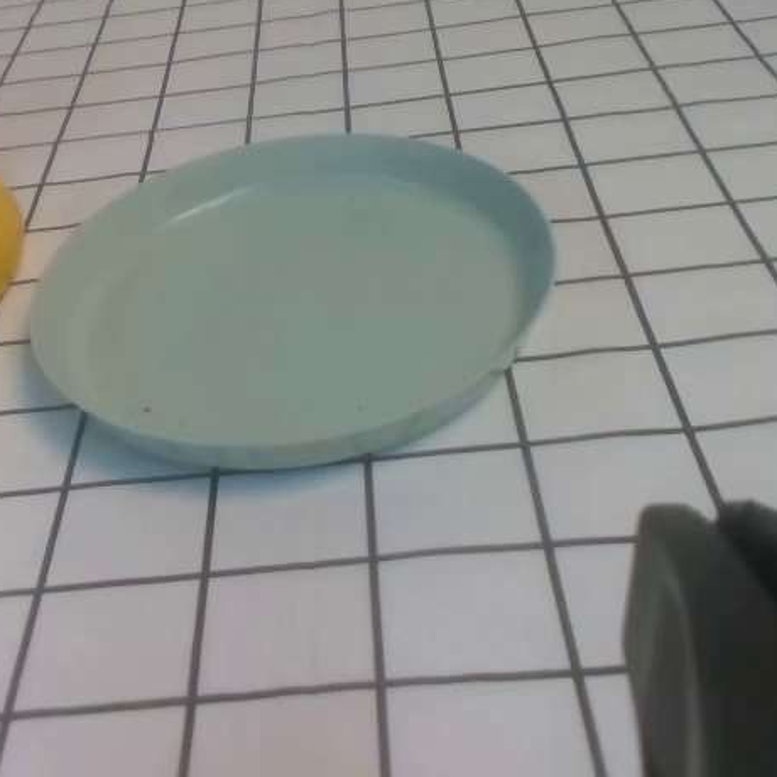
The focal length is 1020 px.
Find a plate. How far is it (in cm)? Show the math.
Location: (291, 303)
Opposite edges: (34, 346), (552, 259)
Size in the image = sqrt((552 - 34)**2 + (346 - 259)**2) = 525 px
Real size ~ 19.1 cm
Depth = focal length * real size / size in the image = 1020 * 19.1 / 525 = 37.1 cm
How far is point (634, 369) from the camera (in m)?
0.351
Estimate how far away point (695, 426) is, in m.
0.328
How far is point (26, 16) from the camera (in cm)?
68.2
